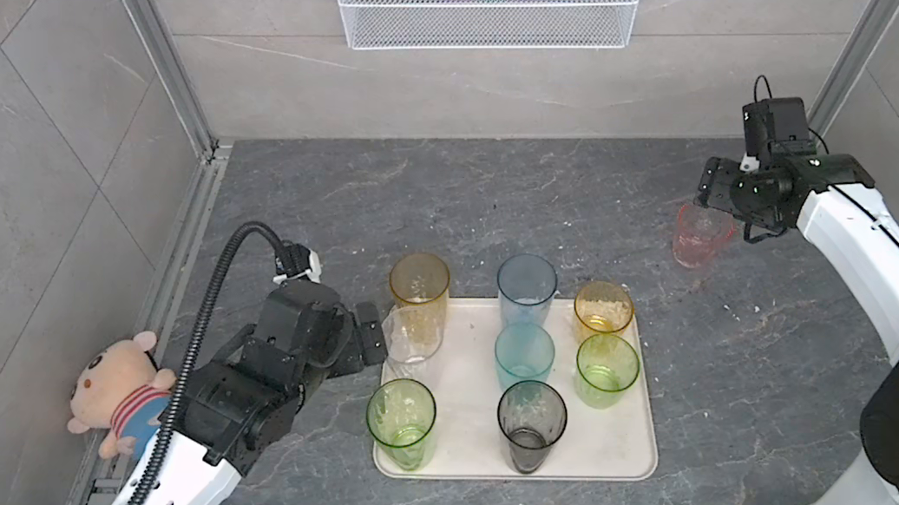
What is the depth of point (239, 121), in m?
1.240
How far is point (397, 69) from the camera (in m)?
1.148
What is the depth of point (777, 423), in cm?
88.9
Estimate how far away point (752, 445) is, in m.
0.868
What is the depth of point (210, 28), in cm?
108.1
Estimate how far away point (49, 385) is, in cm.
82.6
